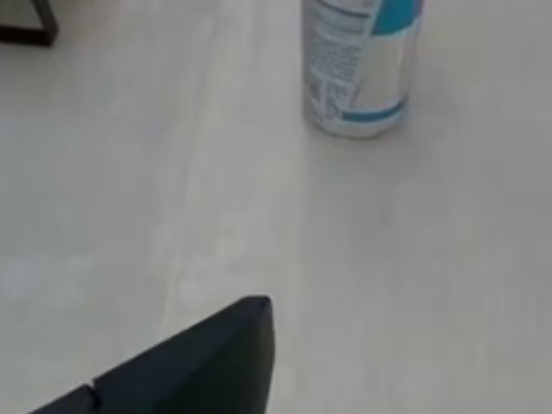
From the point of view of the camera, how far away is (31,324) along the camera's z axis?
30.1 centimetres

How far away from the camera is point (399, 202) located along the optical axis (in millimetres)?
333

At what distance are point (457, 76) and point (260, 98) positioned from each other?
4.33 inches

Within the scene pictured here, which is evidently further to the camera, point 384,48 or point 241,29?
point 241,29

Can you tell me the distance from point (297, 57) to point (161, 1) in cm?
8.6

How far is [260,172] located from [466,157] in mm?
104

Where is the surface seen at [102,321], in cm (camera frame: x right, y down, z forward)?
(-6.7, 4.6, 30.0)

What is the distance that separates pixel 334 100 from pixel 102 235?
119mm

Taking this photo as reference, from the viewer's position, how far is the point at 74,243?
0.322 meters

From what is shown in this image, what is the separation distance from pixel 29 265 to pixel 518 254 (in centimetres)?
21.3

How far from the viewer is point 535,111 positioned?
1.203 feet

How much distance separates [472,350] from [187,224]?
0.452 ft

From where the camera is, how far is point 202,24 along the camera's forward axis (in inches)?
15.89

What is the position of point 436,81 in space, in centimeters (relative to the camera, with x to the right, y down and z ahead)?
(8.9, -7.0, 38.0)

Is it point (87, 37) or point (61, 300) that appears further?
point (87, 37)

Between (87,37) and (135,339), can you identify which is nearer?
(135,339)

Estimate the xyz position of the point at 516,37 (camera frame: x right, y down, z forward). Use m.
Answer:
(0.143, -0.102, 0.401)

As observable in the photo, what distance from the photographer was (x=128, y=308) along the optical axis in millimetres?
304

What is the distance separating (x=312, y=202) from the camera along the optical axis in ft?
1.094

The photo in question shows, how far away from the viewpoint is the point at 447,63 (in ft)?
1.271

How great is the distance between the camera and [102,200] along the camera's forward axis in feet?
1.101
